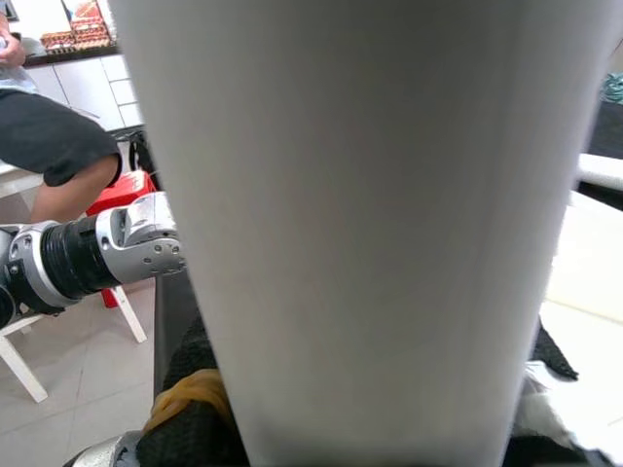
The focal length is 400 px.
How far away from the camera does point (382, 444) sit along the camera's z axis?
0.059 m

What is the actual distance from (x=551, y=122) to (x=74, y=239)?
0.991ft

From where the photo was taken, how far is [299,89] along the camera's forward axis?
3.7cm

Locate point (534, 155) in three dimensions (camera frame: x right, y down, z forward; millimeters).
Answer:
(23, -8, 42)

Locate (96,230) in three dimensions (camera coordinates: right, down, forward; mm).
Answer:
(-149, 1, 271)

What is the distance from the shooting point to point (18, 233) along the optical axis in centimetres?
28.9

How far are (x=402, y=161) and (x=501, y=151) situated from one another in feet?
0.034

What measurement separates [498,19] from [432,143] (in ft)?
0.039

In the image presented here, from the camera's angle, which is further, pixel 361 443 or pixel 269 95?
pixel 361 443

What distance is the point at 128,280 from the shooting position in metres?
0.281

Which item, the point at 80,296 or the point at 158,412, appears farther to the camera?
the point at 80,296

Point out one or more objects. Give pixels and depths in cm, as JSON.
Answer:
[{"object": "leg", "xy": [361, 223], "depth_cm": 4.3}]

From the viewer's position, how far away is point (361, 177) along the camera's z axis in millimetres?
41

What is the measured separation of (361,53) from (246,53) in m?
0.012

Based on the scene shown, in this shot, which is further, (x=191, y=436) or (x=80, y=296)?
(x=80, y=296)

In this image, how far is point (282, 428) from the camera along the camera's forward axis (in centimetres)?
6.0

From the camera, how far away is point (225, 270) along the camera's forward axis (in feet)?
0.168

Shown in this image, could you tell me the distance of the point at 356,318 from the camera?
4.9 centimetres
